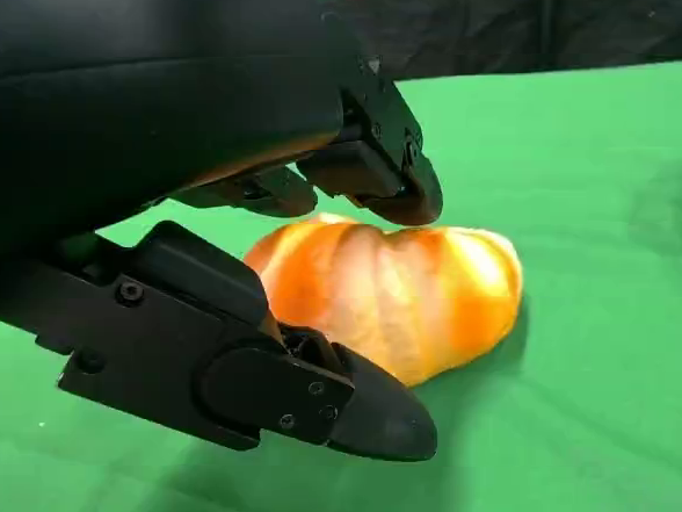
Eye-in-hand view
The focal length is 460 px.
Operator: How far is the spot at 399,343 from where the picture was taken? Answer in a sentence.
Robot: The camera's distance to the spot at 399,343 comes out to 14 centimetres.
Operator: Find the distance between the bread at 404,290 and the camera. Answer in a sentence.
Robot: The range from the camera to the bread at 404,290 is 14 centimetres.
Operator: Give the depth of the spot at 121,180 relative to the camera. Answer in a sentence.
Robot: In camera coordinates, the spot at 121,180 has a depth of 6 centimetres.
